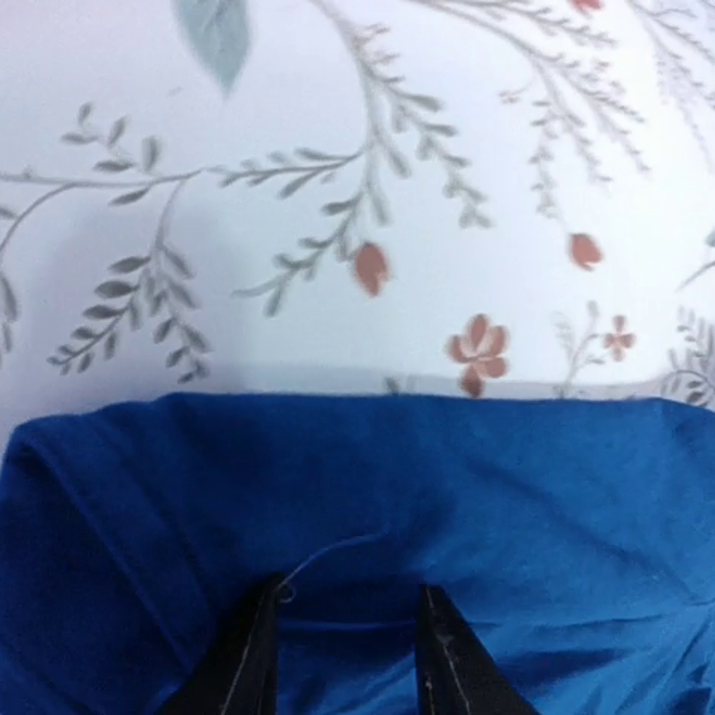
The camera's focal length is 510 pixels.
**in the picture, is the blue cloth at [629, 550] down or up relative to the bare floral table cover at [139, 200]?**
Down.

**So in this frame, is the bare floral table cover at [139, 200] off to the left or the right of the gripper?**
Left.

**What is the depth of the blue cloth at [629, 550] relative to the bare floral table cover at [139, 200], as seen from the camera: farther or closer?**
Farther.

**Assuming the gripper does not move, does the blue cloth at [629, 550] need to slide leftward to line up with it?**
Yes.

